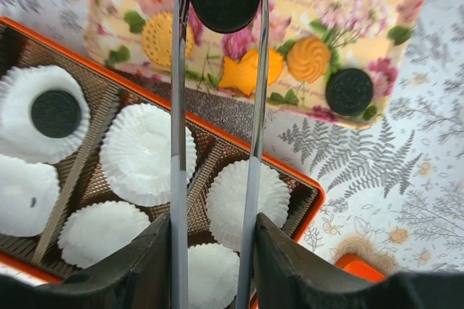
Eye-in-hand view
(1) If this image were projected onto a thin screen and watched from in front of the screen, would the dark cookie at (x=56, y=109) appear to the left or right of the tan swirl cookie at (x=308, y=58)?
Solution: left
(2) If the dark cookie at (x=56, y=109) drifted to the left in the image and the tan swirl cookie at (x=308, y=58) didn't move, would the two get closer horizontally?
Solution: no
